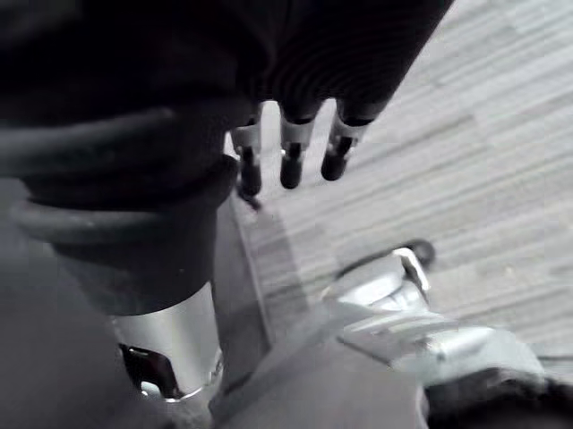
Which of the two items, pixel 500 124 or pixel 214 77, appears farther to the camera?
pixel 500 124

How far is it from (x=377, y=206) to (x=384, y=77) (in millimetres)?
575

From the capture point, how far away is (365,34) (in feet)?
0.222

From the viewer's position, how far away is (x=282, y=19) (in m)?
0.056

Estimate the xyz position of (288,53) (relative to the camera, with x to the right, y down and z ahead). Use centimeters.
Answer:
(0.2, -4.4, 6.9)

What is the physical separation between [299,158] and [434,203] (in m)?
0.531

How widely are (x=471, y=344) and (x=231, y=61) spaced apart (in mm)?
202

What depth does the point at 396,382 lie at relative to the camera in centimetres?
19.7

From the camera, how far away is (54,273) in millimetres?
155

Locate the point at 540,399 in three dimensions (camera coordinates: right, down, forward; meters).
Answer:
(0.123, 0.082, 0.124)

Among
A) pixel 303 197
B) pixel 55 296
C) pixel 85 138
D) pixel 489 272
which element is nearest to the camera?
pixel 85 138

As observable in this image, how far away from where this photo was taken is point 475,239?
0.556 m

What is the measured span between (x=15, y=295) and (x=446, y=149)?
71.2 centimetres

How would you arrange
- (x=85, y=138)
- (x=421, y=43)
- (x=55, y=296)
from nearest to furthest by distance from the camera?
1. (x=85, y=138)
2. (x=421, y=43)
3. (x=55, y=296)

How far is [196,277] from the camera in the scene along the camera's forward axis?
0.242 feet

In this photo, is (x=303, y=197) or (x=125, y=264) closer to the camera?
(x=125, y=264)

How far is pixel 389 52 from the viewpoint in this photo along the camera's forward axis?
75 mm

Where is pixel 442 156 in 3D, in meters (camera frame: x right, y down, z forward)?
(0.361, -0.152, 0.599)

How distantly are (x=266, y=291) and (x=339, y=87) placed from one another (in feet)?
2.061

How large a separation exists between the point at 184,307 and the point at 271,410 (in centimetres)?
11.6

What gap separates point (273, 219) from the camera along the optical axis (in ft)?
2.339

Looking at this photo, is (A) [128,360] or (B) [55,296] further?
(B) [55,296]

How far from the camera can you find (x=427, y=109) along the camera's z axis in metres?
0.625
